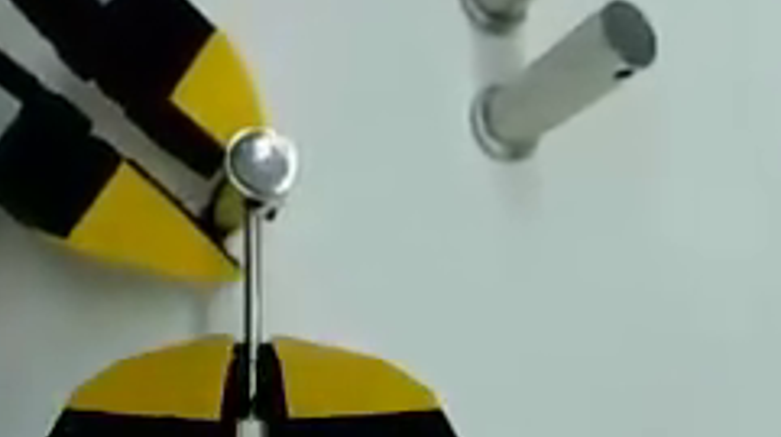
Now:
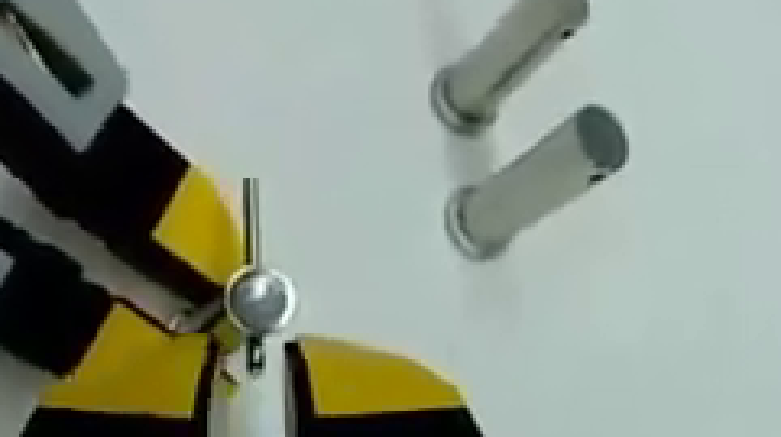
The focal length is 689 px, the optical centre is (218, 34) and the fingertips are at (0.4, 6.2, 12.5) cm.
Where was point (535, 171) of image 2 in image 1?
[561, 68]
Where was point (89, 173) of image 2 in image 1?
[111, 29]
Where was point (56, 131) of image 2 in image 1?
out of view
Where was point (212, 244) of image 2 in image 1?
[230, 111]
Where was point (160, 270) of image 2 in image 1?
[176, 141]
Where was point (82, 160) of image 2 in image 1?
[105, 13]
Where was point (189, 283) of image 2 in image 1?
[202, 154]
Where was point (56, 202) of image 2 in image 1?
[77, 61]
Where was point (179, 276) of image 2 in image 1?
[194, 147]
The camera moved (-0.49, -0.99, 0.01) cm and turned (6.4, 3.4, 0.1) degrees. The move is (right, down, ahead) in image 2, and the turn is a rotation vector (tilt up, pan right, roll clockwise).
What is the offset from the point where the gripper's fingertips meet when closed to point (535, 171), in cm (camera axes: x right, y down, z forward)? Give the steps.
Same point in image 1: (561, 68)
Lens distortion: too large to triangulate
Depth ≈ 17.0 cm
Right of the camera ≈ 8.6 cm
Down from the camera ≈ 3.7 cm
From the fingertips = (right, down, depth) - fingertips = (8.6, 3.7, 17.0) - (0.4, 6.2, 12.5) = (8.2, -2.5, 4.5) cm
If I closed now, would that point be between the fingertips? no
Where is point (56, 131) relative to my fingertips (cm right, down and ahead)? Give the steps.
Same point in image 1: out of view, so can't triangulate
Depth ≈ 13.4 cm
Right of the camera = (x - centre x) * depth / focal length = (56 - 218) * 13.4 / 689 = -3.2 cm
Down from the camera = (y - centre y) * depth / focal length = (131 - 34) * 13.4 / 689 = 1.9 cm
From the fingertips = (right, down, depth) - fingertips = (-3.2, 1.9, 13.4) - (0.4, 6.2, 12.5) = (-3.6, -4.3, 0.9) cm
If I closed now, would that point be between the fingertips? no
